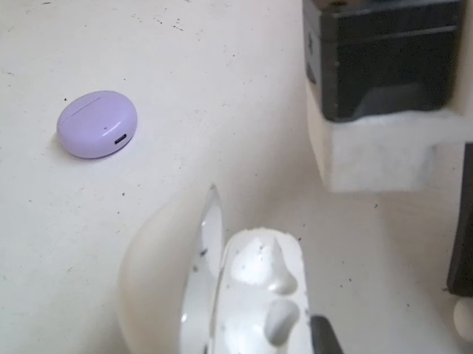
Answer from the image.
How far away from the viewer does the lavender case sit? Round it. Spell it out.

Twenty-four centimetres

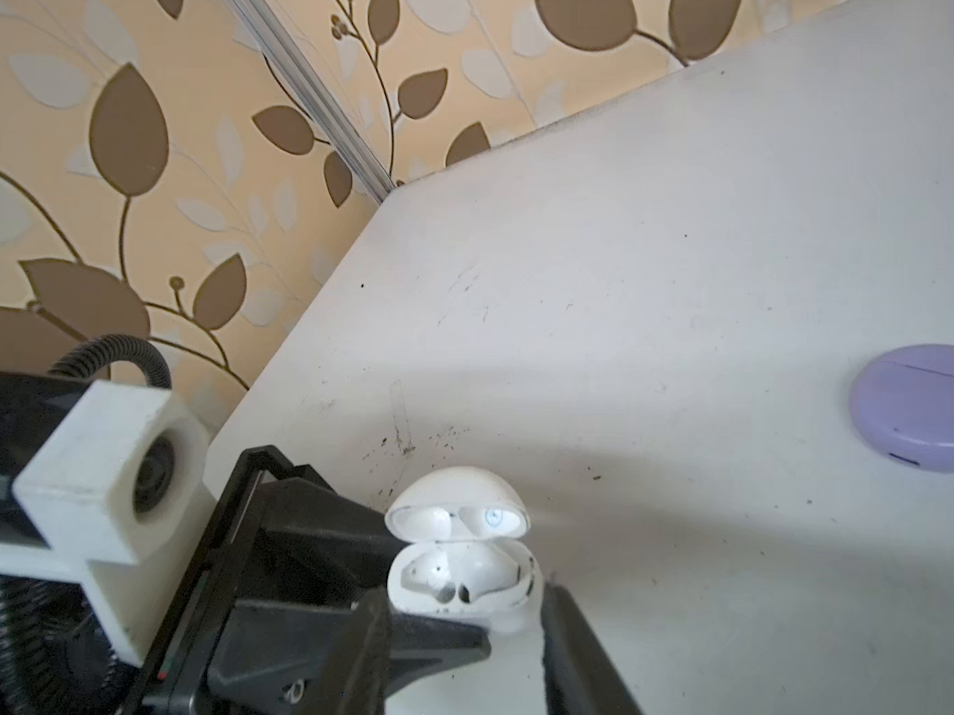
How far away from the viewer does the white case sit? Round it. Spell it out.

Fourteen centimetres

